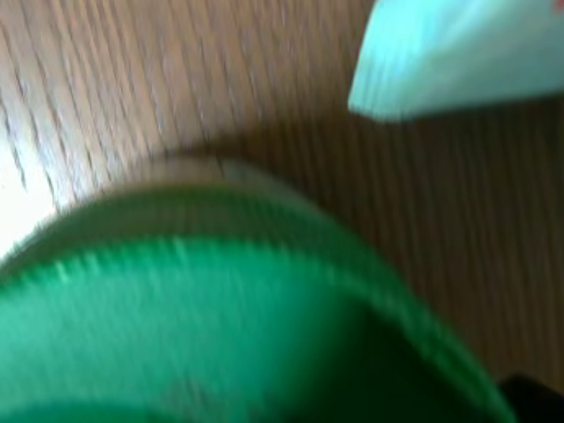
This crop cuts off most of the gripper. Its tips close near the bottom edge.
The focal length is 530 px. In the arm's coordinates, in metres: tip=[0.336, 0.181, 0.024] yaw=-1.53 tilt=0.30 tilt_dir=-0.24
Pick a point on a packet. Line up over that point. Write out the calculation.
Packet: at (532, 7)
Spot straight below the gripper: (217, 329)
Gap right in the picture ~ 0.048 m
Gap up in the picture ~ 0.068 m
Picture right, in the arm's axes = (cos(yaw), sin(yaw)) = (cos(-1.53), sin(-1.53)) = (0.041, -0.999)
Picture up, in the arm's axes = (-sin(yaw), cos(yaw)) = (0.999, 0.041)
Move = gap right * picture right + gap up * picture up = 0.048 * (0.041, -0.999) + 0.068 * (0.999, 0.041) = (0.070, -0.045) m
Target = tip + move = (0.336, 0.181) + (0.070, -0.045) = (0.406, 0.136) m
Length of the move = sqrt(0.070**2 + (-0.045)**2) = 0.083 m
Lined up already (within 0.02 m)? 0.083 >= 0.02, so no
